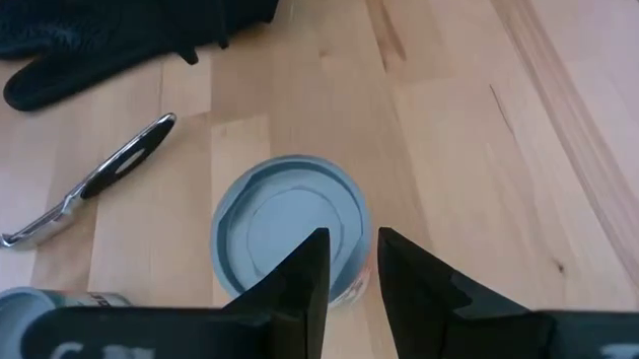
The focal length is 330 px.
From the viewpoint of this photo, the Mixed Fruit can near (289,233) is 13.4 cm away.
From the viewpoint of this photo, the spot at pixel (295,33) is 28.2 cm away.
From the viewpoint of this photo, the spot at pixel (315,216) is 13.5 cm away.
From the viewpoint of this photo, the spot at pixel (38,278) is 23.7 cm away.
